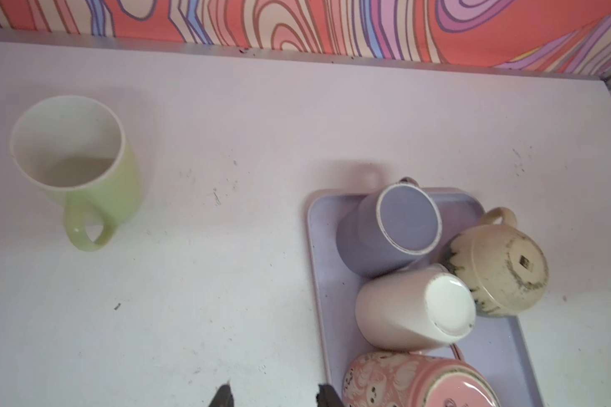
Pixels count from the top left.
From the camera's view, the cream mug at (495,258) is located, with respect to the hand, on the right.
On the horizontal axis of the image, the pale green mug at (71,150) is positioned relative to the gripper on the left.
Looking at the image, the pale green mug at (71,150) is positioned relative to the cream mug at (495,258) in this vertical direction: up.
